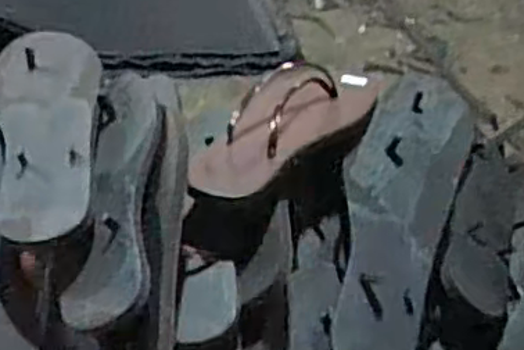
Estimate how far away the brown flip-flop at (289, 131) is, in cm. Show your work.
Edge pixels: (208, 194), (375, 80)
Physical span ≈ 18.3 cm
Span in the image = √((375 - 208)² + (194 - 80)²) = 202 px
Focal length ≈ 810 px
Distance from the camera = focal length × physical span / span in the image = 810 × 18.3 / 202 = 73.4 cm
